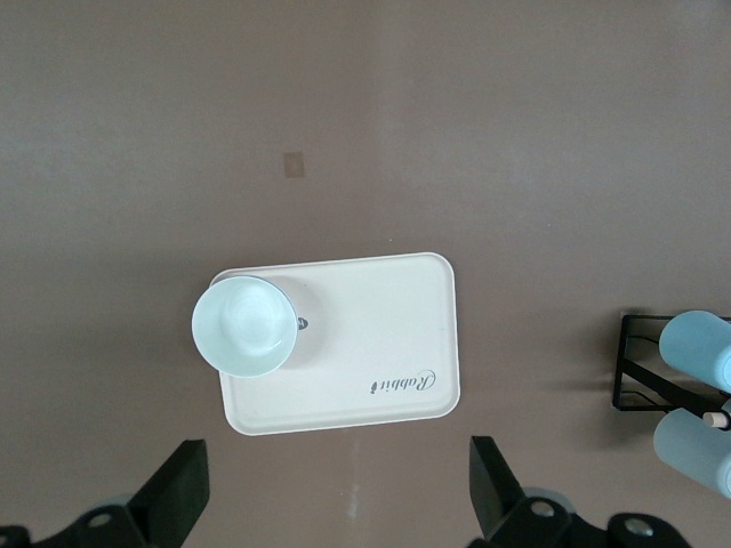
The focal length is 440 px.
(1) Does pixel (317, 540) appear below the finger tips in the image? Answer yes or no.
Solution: Yes
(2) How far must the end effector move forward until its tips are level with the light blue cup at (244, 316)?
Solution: 15.0 inches
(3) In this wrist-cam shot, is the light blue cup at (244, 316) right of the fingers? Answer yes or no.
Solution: No
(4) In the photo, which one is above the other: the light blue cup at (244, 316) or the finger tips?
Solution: The light blue cup at (244, 316)
